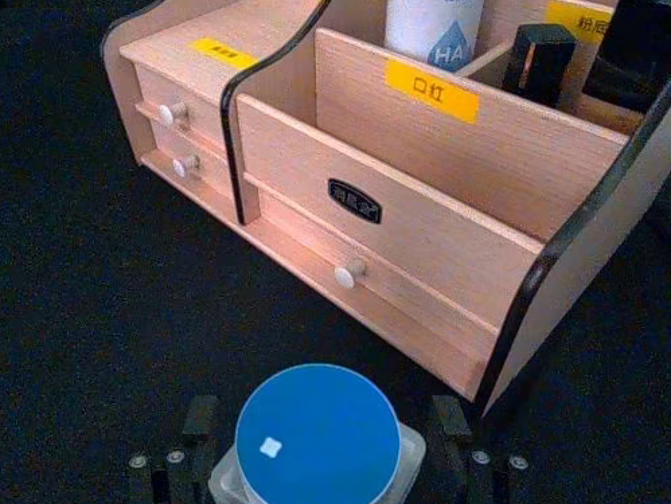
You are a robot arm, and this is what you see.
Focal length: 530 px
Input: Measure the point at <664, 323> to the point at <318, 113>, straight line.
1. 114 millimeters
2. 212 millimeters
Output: 2
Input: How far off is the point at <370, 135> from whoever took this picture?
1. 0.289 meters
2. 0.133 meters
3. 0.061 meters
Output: 1
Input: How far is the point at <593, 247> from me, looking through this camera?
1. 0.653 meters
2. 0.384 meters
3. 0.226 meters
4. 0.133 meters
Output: 3
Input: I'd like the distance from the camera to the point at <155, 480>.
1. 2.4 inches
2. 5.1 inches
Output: 2
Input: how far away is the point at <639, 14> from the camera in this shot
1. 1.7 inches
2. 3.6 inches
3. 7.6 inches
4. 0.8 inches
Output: 3
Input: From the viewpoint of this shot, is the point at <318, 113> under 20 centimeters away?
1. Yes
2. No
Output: 2
